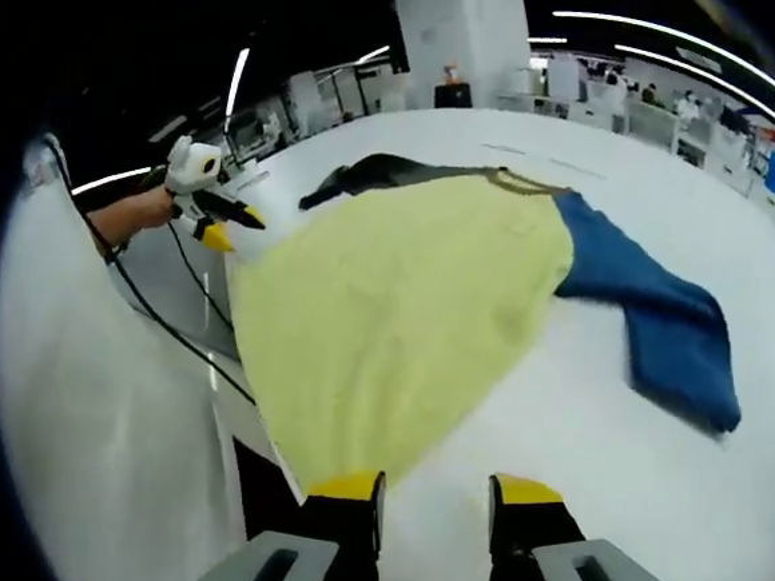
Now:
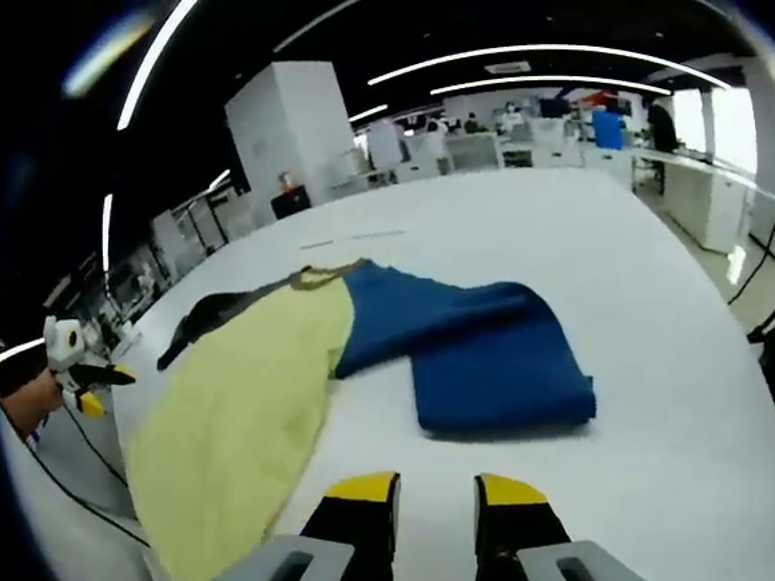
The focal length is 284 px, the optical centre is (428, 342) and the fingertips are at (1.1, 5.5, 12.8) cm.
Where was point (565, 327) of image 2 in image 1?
[729, 352]
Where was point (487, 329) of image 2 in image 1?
[684, 319]
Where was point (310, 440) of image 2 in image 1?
[527, 341]
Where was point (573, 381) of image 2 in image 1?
[731, 398]
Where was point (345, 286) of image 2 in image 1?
[556, 207]
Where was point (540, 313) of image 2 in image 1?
[719, 330]
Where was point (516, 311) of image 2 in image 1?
[706, 318]
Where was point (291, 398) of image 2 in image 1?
[505, 292]
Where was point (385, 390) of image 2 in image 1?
[598, 329]
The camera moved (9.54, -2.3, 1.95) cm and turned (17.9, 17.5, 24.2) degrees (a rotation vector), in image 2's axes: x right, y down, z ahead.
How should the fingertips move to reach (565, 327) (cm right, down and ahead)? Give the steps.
Same point in image 1: (729, 352)
Lens distortion: too large to triangulate
Depth by eye ≈ 19.5 cm
Right of the camera ≈ 10.3 cm
Down from the camera ≈ -1.1 cm
From the fingertips = (right, down, depth) − fingertips = (10.3, -1.1, 19.5) − (1.1, 5.5, 12.8) = (9.2, -6.6, 6.7) cm
Between the fingers? no
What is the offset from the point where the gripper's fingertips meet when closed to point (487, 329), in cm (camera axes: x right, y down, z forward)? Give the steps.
Same point in image 1: (684, 319)
Lens distortion: too large to triangulate
Depth by eye ≈ 21.0 cm
Right of the camera = (x − centre x) × depth / focal length = (487 − 428) × 21.0 / 284 = 4.4 cm
Down from the camera = (y − centre y) × depth / focal length = (329 − 342) × 21.0 / 284 = -1.0 cm
From the fingertips = (right, down, depth) − fingertips = (4.4, -1.0, 21.0) − (1.1, 5.5, 12.8) = (3.3, -6.5, 8.2) cm
Between the fingers? no
